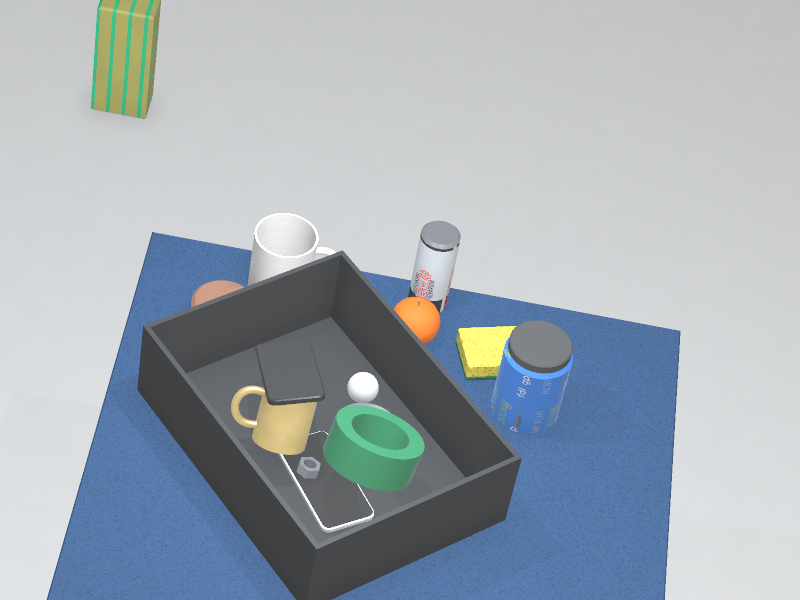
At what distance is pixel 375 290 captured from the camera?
123.50 inches

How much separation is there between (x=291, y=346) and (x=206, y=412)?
0.177 m

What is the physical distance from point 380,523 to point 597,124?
2044 millimetres

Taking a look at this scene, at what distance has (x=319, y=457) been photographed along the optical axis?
10.074 feet

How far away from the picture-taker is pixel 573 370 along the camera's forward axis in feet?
10.674

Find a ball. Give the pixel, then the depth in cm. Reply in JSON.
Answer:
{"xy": [362, 387], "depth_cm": 307.7}

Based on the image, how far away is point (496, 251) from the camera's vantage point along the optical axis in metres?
4.492

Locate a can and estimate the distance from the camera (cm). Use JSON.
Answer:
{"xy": [435, 263], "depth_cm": 321.3}

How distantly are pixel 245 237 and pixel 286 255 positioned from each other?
1139 millimetres

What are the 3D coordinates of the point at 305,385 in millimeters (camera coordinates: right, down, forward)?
(-116, 105, 2999)

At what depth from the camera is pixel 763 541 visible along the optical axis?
409.1 cm

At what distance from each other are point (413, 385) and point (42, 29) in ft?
6.187

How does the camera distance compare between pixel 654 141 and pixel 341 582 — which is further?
pixel 654 141

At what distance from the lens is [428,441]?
312.6 centimetres

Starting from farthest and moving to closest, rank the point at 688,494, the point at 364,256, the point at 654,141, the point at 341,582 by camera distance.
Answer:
the point at 654,141
the point at 364,256
the point at 688,494
the point at 341,582

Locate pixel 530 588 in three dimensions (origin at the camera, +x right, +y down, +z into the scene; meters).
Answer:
(0.160, 0.353, 2.985)

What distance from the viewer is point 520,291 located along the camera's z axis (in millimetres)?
4427

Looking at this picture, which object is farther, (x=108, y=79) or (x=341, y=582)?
(x=108, y=79)

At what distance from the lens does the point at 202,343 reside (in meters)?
3.126
